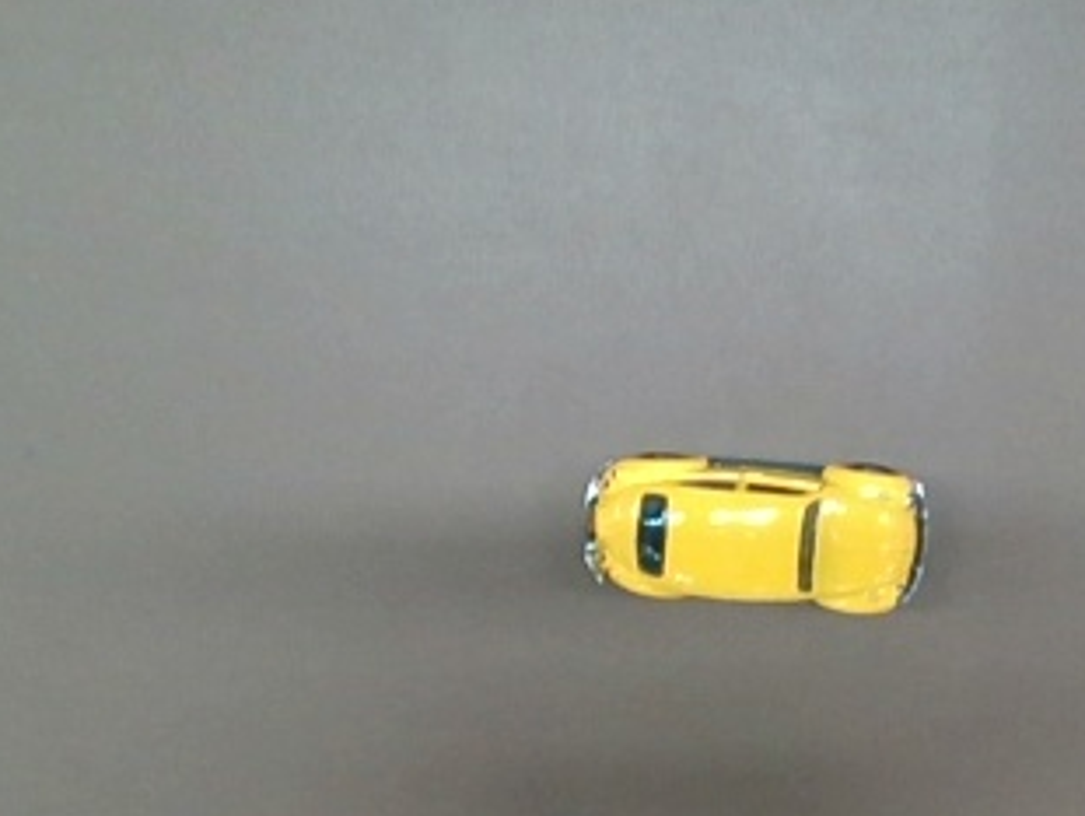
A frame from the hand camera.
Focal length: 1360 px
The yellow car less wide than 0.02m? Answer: no
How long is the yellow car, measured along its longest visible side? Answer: about 0.111m
